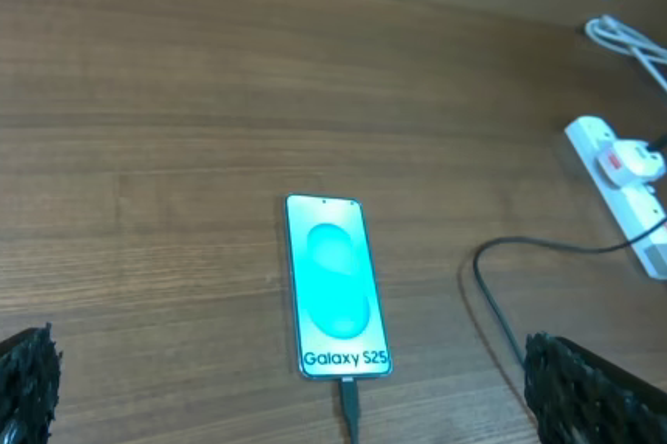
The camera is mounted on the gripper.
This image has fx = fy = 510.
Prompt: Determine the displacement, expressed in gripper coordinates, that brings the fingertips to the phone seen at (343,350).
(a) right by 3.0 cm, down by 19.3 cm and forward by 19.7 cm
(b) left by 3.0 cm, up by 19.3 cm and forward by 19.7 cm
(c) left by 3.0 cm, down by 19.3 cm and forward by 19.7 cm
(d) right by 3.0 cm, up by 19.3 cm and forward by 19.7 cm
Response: a

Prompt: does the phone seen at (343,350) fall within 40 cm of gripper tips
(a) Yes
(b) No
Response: a

